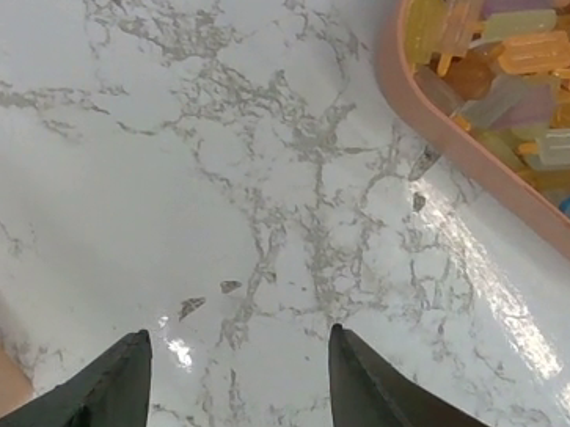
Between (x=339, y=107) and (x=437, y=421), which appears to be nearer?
(x=437, y=421)

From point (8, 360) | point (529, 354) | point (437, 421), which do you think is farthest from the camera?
point (529, 354)

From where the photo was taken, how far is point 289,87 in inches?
10.94

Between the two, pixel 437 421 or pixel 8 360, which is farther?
pixel 8 360

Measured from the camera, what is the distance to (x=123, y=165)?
10.66 inches

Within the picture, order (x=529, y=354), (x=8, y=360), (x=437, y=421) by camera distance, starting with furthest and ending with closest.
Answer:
(x=529, y=354) > (x=8, y=360) > (x=437, y=421)

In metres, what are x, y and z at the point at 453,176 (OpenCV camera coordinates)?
(0.075, -0.016, 0.284)

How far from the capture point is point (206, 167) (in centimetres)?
27.4

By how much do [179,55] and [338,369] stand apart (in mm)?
183

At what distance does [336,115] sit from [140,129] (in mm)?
87

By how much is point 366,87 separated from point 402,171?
0.134ft

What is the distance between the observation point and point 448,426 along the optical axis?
8.8 centimetres

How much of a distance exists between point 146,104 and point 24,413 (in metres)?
0.200

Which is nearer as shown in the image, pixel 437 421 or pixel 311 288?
pixel 437 421

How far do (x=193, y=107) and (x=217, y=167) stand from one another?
0.092 feet

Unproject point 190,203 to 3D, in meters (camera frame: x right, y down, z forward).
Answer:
(-0.042, -0.004, 0.273)

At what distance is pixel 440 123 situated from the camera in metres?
0.243

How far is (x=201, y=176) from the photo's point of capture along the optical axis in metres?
0.274

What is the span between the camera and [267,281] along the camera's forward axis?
276 millimetres

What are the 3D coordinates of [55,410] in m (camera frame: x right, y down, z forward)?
(-0.035, 0.030, 0.091)

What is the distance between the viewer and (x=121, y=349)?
12.6 cm

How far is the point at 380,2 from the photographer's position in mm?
282

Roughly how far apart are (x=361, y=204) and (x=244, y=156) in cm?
5.7
